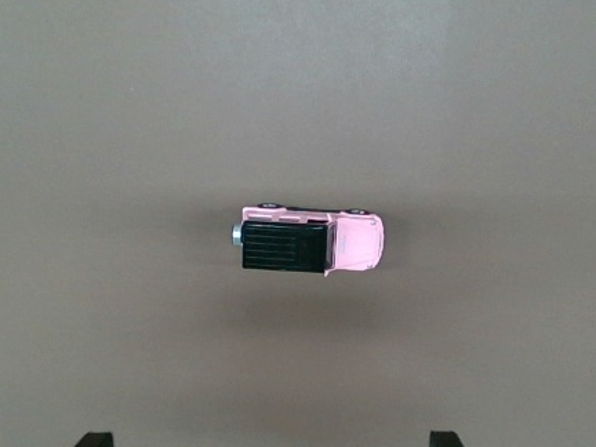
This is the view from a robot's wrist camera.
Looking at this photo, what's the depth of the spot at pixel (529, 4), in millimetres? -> Maybe 442 mm.
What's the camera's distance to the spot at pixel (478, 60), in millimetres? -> The spot at pixel (478, 60) sits about 453 mm away.
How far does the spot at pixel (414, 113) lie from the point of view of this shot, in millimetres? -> It's 466 mm away.
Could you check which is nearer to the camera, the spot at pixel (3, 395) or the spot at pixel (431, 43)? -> Looks like the spot at pixel (431, 43).
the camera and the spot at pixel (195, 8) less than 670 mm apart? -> yes
